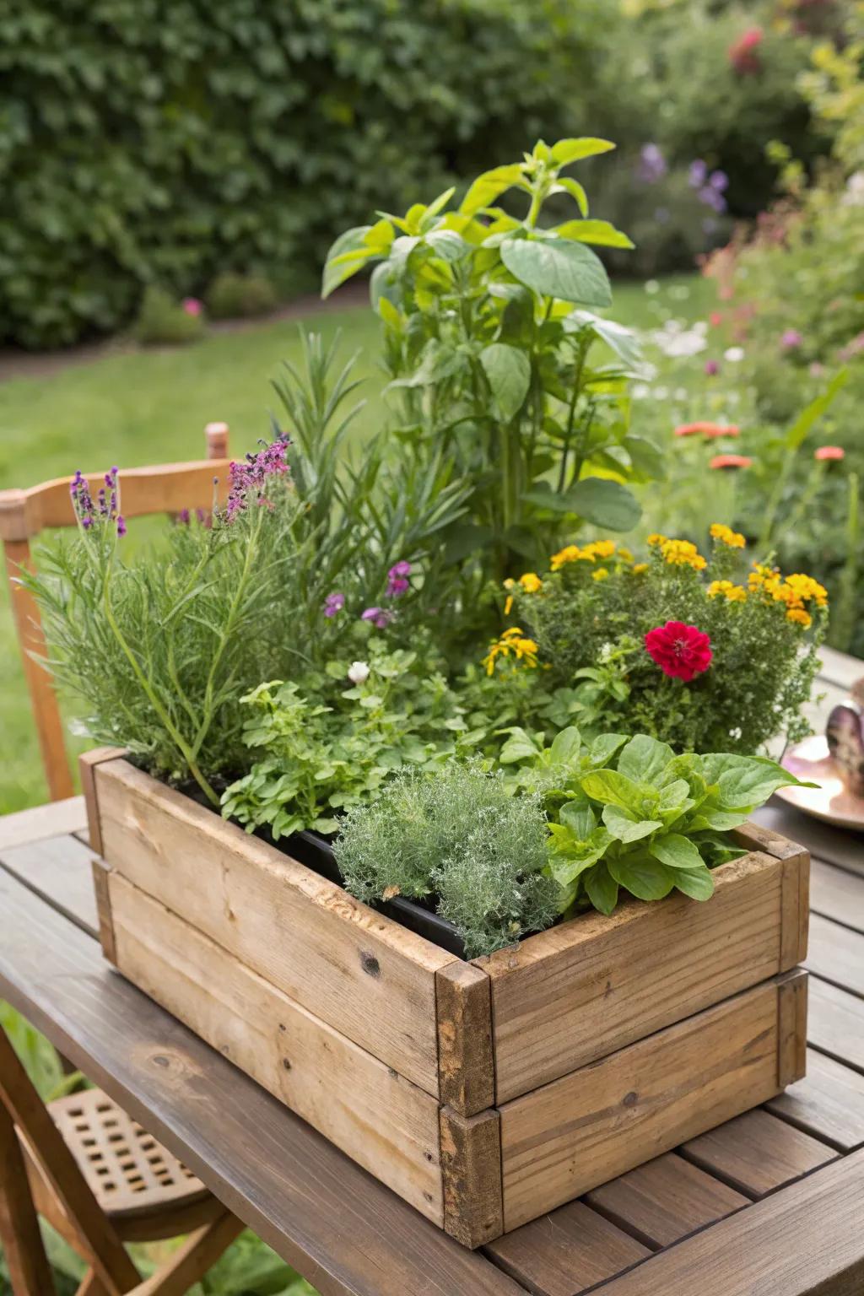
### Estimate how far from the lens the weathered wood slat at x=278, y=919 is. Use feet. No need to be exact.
6 feet.

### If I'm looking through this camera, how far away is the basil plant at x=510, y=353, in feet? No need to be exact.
7 feet.

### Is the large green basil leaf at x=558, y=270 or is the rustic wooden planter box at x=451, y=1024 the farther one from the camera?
The large green basil leaf.

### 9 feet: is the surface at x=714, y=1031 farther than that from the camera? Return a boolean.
False

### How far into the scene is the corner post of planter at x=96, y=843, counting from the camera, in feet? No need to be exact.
6 feet.

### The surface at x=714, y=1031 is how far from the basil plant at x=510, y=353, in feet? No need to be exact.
2 feet.

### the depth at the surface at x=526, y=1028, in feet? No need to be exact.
5 feet.

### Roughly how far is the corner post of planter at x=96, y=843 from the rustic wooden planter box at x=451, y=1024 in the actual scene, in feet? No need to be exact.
2 feet.

